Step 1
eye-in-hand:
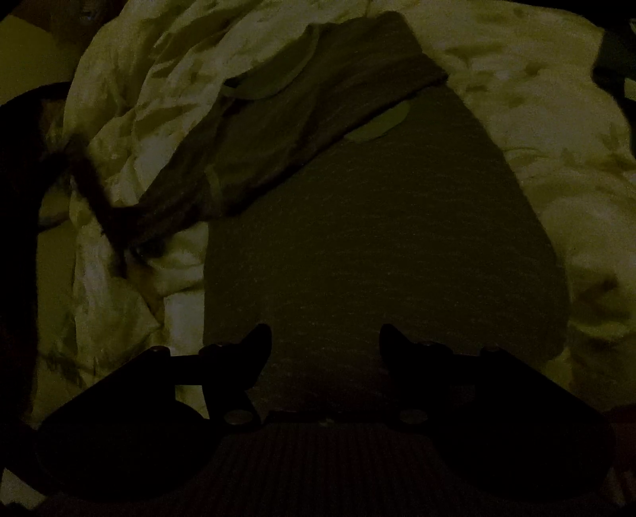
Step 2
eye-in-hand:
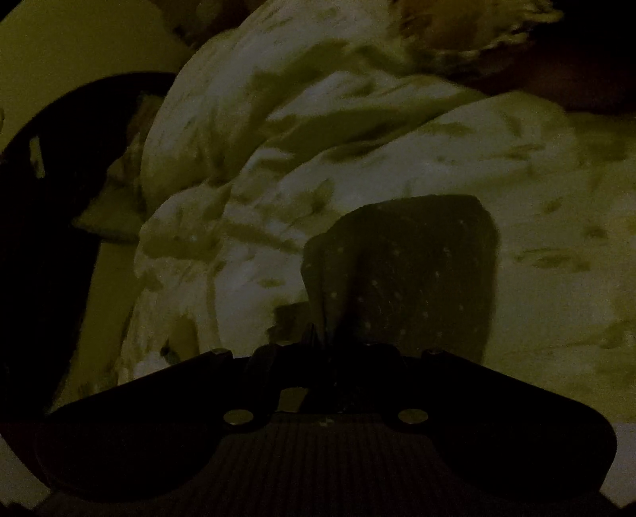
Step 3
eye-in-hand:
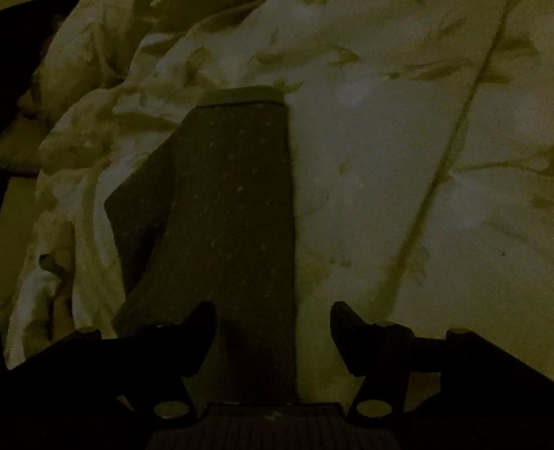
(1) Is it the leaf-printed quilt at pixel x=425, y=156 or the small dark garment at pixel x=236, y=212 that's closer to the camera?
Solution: Closer: the leaf-printed quilt
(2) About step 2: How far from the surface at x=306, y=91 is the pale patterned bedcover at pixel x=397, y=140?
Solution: Best guess: 11.9 centimetres.
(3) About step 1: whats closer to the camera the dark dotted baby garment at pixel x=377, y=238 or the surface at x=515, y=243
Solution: That's the surface at x=515, y=243.
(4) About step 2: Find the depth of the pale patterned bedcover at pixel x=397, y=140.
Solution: Looks like 28.2 centimetres.
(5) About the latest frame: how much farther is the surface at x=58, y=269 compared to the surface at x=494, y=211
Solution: 20.0 centimetres.
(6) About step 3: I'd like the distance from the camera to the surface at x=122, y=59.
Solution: 40.4 centimetres.
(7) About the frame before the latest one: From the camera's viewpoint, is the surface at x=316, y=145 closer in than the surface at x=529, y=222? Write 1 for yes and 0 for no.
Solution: 0
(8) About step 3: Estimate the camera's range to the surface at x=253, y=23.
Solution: Maybe 27.4 centimetres.
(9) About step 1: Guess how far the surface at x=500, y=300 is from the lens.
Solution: The surface at x=500, y=300 sits about 18.1 centimetres away.
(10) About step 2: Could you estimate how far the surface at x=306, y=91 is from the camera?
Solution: 30.0 centimetres, roughly.
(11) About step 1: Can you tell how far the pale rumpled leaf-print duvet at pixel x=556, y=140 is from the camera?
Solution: 19.3 centimetres from the camera.
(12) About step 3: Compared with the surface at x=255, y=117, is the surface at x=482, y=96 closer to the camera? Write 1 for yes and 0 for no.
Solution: 1
